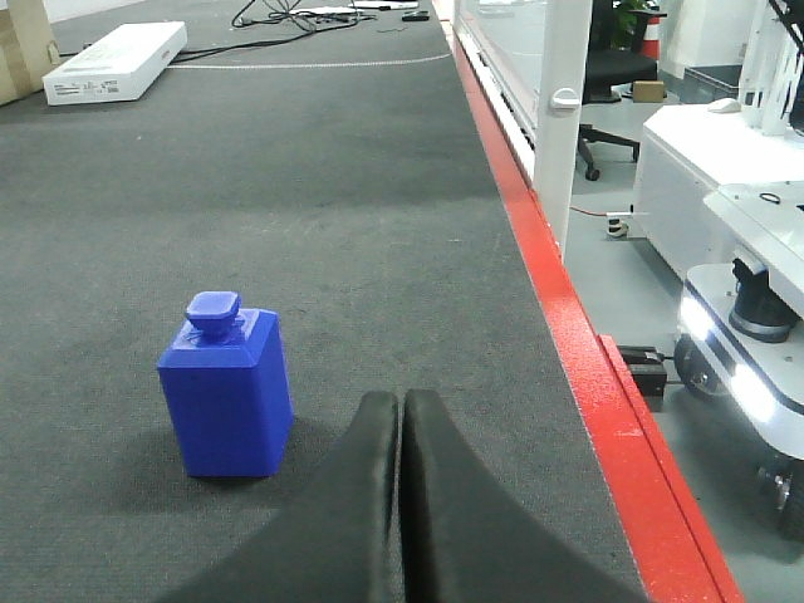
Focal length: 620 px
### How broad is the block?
Maybe 5.9 cm.

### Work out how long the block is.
I'd put the block at 9.1 cm.

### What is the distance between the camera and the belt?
It's about 72.7 cm away.

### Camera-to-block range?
Its depth is about 27.9 cm.

